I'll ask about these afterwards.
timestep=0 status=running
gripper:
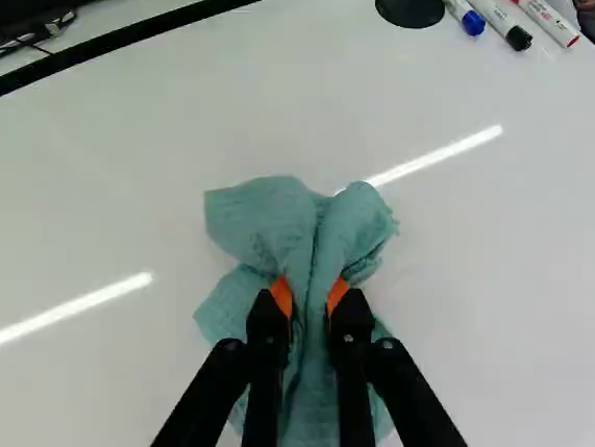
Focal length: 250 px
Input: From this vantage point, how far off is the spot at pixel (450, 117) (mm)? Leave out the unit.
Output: 266
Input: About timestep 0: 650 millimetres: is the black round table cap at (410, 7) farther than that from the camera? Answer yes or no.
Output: No
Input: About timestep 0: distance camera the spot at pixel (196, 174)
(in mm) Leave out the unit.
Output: 252
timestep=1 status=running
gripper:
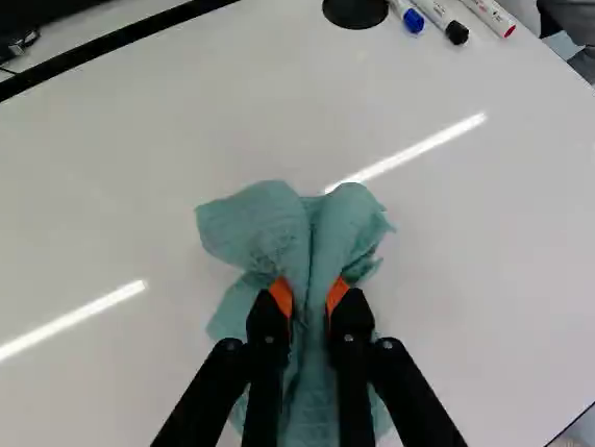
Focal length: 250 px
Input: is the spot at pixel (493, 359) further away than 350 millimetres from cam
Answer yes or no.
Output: No
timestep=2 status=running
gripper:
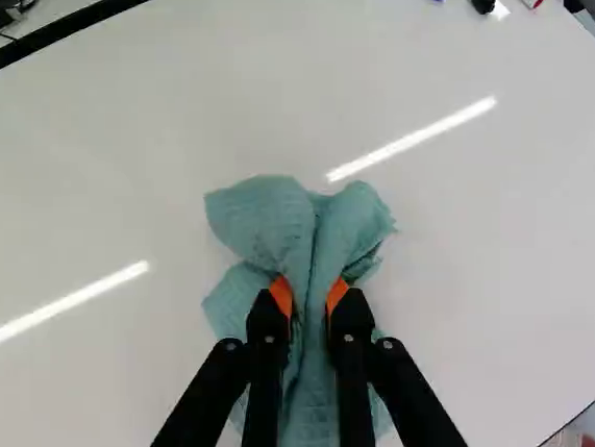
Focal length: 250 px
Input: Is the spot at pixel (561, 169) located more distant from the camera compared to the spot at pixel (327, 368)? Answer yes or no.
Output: Yes
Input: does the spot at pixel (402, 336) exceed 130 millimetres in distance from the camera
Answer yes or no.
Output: Yes
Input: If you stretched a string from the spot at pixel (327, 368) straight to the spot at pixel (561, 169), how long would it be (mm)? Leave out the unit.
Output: 299
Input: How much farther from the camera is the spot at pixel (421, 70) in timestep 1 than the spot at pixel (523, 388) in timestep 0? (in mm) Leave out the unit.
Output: 143
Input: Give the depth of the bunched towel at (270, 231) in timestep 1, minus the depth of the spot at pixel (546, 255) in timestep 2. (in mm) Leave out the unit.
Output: -65
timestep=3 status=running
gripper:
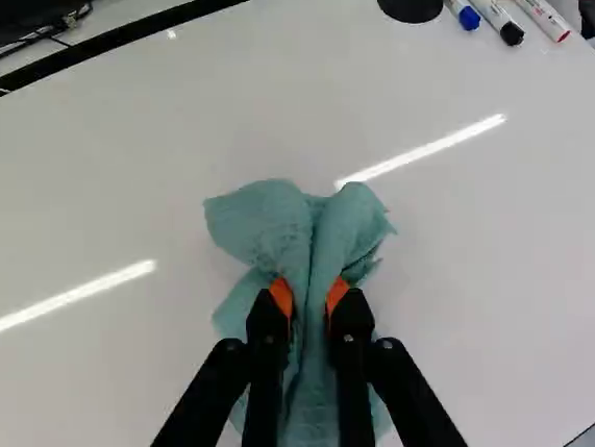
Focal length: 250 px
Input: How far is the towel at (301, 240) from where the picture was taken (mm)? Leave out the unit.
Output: 143
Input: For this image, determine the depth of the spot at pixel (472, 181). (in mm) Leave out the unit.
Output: 258
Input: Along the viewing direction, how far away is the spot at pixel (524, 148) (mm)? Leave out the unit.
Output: 268
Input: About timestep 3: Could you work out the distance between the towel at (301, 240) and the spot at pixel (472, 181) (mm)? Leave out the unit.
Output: 223
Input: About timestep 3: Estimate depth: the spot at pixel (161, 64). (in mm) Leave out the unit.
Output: 327
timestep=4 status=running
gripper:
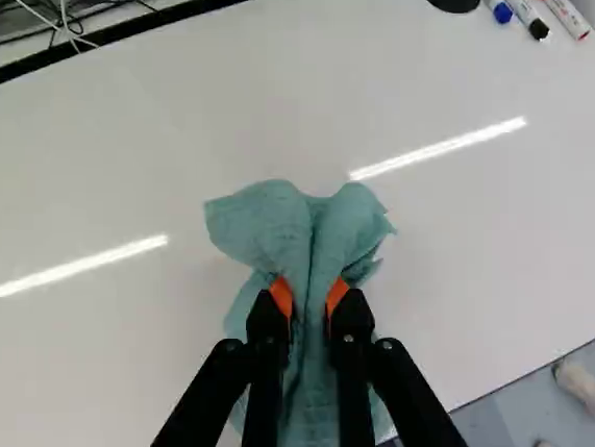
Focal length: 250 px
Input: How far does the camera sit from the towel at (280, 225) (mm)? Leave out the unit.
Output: 148
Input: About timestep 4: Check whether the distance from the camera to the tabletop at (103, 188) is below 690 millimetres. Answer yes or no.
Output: Yes
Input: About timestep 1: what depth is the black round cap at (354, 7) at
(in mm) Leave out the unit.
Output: 355
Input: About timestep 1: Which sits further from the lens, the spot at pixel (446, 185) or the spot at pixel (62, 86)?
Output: spot at pixel (62, 86)
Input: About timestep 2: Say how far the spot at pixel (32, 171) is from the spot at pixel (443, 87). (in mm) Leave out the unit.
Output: 432
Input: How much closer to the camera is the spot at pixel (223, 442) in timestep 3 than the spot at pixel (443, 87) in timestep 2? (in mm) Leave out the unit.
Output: 78
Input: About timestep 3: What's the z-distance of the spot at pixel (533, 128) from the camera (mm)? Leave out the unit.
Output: 276
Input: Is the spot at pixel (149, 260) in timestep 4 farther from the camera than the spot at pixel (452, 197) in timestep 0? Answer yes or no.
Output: Yes
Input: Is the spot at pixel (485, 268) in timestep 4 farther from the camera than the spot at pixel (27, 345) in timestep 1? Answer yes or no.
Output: Yes
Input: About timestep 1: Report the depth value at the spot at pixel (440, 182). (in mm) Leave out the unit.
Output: 255
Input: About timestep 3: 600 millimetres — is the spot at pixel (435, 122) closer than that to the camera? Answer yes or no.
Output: Yes
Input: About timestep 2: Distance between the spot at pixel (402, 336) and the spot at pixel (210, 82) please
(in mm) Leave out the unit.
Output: 316
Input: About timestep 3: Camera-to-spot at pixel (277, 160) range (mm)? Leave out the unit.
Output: 276
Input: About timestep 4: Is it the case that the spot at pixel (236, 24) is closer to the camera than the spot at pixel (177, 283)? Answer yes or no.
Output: No
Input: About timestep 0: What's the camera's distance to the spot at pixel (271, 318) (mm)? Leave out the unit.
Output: 123
